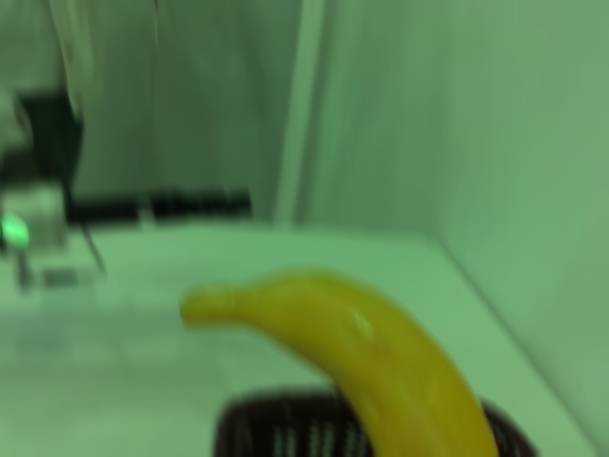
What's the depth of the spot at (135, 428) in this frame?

45.7 cm.

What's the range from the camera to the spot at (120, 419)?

46.2 cm.

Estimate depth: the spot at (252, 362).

55.5 cm.

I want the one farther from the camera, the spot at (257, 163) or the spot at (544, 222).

The spot at (257, 163).

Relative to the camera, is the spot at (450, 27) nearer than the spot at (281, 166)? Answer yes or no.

Yes.

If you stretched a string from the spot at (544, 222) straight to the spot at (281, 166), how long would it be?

79.3 cm.

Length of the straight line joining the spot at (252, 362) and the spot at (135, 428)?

13.1 cm.

